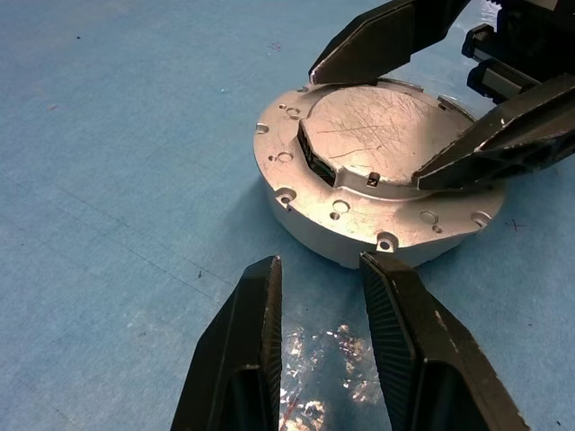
Prompt: Checking: how far is the lid @ <377, 135> from the spot at pixel <544, 132>?
Response: About 5.3 cm

Prompt: Tell me the distance from the viewpoint to the lid @ <377, 135>.
Response: About 13.5 cm

Prompt: How far away does the motor housing @ <342, 221> sit from the point where this was shot?
Response: About 11.7 cm

Prompt: Please determine how far apart the motor housing @ <342, 221> and the spot at pixel <504, 83> are.
Response: About 8.9 cm

